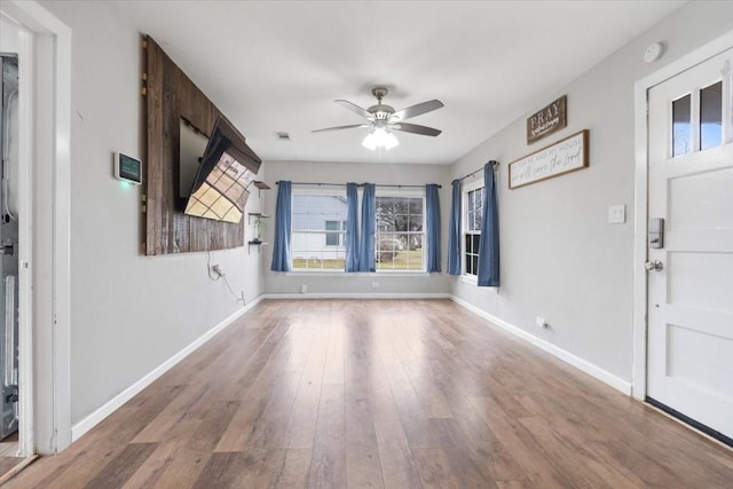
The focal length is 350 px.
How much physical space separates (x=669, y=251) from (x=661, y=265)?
10 centimetres

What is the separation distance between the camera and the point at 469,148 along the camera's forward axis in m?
5.26

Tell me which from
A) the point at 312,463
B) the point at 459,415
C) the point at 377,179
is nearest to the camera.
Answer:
the point at 312,463

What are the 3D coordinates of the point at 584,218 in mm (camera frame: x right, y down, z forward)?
(1808, -218, 2871)

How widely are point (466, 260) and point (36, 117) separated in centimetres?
530

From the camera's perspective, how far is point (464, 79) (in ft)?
9.98

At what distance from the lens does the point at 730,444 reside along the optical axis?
1.79m

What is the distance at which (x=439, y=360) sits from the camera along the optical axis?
306 cm

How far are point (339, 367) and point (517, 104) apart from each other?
311 cm

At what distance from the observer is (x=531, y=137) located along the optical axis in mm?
3621

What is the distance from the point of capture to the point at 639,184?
2340mm

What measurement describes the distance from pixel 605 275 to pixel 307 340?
2754 millimetres

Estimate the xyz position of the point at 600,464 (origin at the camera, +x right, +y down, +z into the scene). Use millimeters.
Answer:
(1108, 1040, 1639)

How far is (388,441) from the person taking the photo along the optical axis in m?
1.81

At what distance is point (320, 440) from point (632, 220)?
8.14 ft

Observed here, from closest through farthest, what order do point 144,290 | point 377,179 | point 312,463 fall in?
1. point 312,463
2. point 144,290
3. point 377,179

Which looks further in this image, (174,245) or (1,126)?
(174,245)

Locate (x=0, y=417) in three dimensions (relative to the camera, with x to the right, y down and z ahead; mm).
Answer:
(-1892, 894, 1791)

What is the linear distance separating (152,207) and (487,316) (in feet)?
13.2

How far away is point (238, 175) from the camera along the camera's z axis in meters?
3.49

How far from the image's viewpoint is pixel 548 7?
210 centimetres

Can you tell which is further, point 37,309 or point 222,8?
point 222,8

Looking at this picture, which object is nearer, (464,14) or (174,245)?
(464,14)
